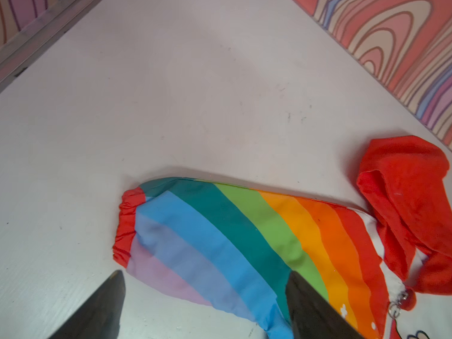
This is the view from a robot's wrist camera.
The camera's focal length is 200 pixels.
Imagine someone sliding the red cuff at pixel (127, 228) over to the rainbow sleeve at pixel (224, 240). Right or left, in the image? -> Right.
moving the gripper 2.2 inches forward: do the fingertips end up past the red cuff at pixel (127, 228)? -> No.
